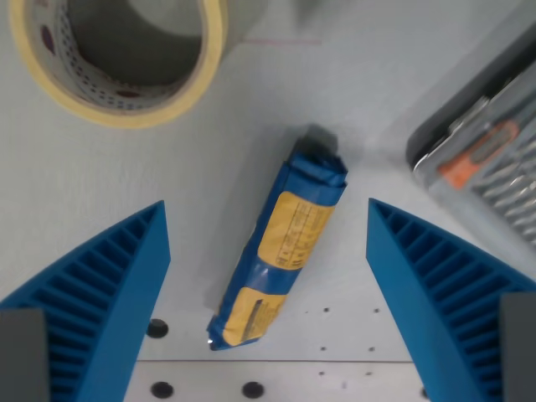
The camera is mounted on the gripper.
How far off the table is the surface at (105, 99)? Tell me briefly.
It's 34 millimetres up.
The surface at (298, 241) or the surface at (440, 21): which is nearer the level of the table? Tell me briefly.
It's the surface at (440, 21).
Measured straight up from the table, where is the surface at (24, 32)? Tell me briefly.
It's 47 millimetres up.
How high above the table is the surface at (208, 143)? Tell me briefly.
Its height is 0 millimetres.
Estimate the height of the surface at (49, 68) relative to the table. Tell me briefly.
It's 42 millimetres up.
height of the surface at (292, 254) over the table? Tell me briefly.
Its height is 30 millimetres.
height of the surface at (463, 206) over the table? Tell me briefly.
Its height is 16 millimetres.
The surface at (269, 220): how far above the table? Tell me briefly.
It's 23 millimetres up.
